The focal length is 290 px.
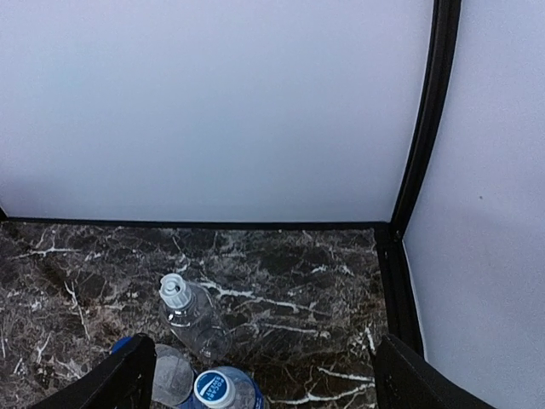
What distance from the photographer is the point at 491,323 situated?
0.241 m

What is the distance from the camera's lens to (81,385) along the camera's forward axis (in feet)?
0.183

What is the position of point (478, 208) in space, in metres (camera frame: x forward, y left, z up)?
(0.296, -0.266, -0.004)

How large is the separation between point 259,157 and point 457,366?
45.9cm

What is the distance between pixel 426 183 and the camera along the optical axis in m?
0.460

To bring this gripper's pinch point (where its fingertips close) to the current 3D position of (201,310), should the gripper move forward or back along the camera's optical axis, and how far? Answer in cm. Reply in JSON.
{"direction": "forward", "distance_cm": 22.6}

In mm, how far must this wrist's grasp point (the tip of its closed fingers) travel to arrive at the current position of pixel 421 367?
52

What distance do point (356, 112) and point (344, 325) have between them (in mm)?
336

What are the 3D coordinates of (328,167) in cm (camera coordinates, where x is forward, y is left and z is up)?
(50.7, -11.3, 6.6)

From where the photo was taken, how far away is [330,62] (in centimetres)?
37.8

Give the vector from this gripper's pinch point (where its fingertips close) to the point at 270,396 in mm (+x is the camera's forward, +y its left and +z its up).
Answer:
(260, -8, -220)

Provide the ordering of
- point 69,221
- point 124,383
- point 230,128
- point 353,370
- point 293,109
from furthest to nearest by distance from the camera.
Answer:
point 69,221, point 230,128, point 293,109, point 353,370, point 124,383

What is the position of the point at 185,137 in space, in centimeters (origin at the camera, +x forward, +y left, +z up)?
(48.8, 13.9, 11.8)

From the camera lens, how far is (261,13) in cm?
33.7

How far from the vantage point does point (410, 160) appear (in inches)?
18.29

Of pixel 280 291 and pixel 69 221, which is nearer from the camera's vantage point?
pixel 280 291

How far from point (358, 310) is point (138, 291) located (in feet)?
1.299

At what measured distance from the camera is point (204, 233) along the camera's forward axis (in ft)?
1.950

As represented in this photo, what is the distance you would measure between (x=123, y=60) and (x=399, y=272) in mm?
614

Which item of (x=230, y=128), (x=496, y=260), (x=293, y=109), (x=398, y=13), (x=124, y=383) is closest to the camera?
(x=124, y=383)

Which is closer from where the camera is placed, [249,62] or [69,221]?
[249,62]

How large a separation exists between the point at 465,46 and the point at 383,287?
407mm

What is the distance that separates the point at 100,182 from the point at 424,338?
0.722 meters

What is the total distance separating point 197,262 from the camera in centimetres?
54.1

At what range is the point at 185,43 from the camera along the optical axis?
372 millimetres

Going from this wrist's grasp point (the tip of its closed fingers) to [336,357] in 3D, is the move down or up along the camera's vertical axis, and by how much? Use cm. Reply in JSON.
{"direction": "down", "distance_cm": 17.6}
